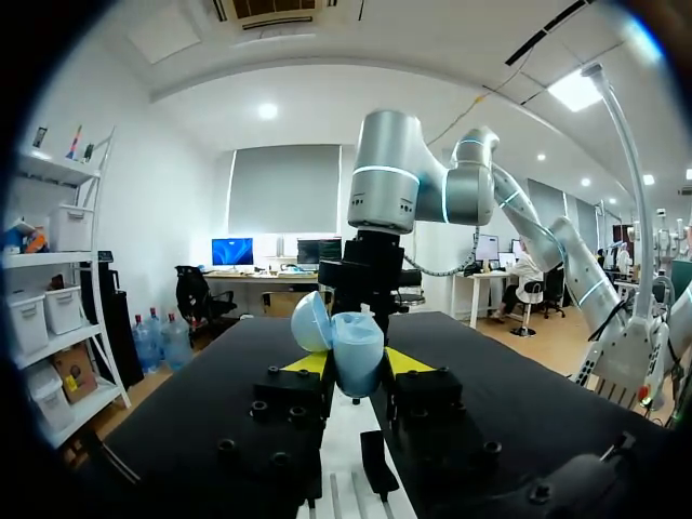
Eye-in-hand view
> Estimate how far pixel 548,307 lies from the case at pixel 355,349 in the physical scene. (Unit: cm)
Just about 410.2 centimeters.
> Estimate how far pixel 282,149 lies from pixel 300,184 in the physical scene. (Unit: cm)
Just about 61.4 centimeters.
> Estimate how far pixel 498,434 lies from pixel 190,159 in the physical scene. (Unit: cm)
Just about 325.1 centimeters.
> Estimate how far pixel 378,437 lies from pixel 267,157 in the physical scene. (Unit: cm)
Just about 332.3 centimeters.
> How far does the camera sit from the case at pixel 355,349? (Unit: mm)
About 101 millimeters.
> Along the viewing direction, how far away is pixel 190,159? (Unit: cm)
That's 203.1 centimeters.
